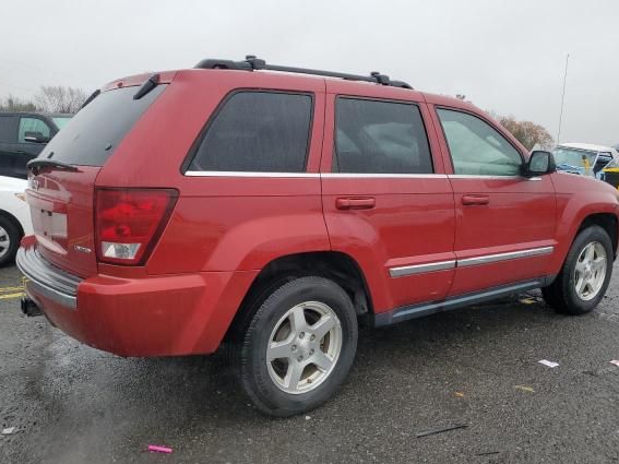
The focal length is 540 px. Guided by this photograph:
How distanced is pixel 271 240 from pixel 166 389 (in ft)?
4.14

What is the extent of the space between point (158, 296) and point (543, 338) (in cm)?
310

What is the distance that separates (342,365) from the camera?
3132 mm

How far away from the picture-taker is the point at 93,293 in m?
2.43

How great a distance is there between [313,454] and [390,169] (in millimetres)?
1657

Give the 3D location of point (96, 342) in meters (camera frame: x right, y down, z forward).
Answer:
(-1.00, 0.52, 2.54)

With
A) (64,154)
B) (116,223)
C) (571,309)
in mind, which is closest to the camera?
(116,223)

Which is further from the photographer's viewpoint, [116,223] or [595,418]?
[595,418]

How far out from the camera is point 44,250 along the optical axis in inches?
121

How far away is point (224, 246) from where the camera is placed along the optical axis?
2590 millimetres

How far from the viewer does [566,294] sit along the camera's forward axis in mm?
4607

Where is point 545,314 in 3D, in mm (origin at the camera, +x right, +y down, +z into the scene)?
(2084, 734, 4817)

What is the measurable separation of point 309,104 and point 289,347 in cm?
134

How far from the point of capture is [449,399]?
3.19m

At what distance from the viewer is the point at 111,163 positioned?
2.49m

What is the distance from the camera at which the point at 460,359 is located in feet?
12.4

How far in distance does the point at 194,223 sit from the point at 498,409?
1.98 m

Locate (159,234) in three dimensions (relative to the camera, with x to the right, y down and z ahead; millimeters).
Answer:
(-673, 10, 2447)

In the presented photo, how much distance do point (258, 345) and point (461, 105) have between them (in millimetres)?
2267

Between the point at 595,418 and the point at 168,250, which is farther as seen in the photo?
the point at 595,418

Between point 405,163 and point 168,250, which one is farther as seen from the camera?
point 405,163

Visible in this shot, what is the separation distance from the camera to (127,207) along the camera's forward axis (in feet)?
7.91

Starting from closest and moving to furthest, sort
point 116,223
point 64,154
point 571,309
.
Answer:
1. point 116,223
2. point 64,154
3. point 571,309
